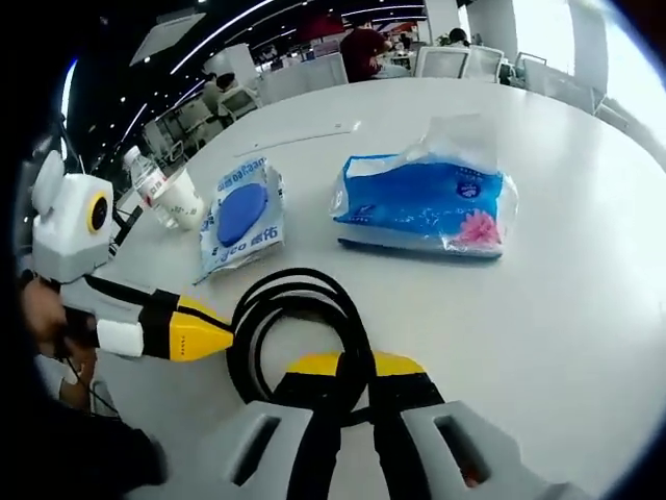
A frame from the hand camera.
Q: Please tell me the depth of the spot at pixel <269, 328> as seen from the camera. A rough figure will do. Tell me briefly.
A: Around 16 cm.
Q: Going by depth from the camera, is the spot at pixel <389, 369> the nearer one relative to the spot at pixel <254, 347>?
A: yes
Q: Roughly how far is the spot at pixel <269, 328> from the spot at pixel <389, 369> in the actual scene? A rough figure will do. Tell me briefly.
A: Best guess: 11 cm.
Q: Which is the more faraway one, the spot at pixel <200, 223> or the spot at pixel <413, 181>? Tell me briefly.
A: Probably the spot at pixel <200, 223>.
Q: What's the depth of the spot at pixel <302, 202> in this frame? A rough figure will do. Answer in a sentence.
A: I'd say 25 cm.
Q: I want to know how far the spot at pixel <254, 347> is from the spot at pixel <468, 328>. A rough figure will do. Tell me briefly.
A: Around 16 cm, point to point.
Q: Depth of the spot at pixel <468, 328> from the viewer? A rough figure will do. Tell me briefly.
A: 13 cm or so.
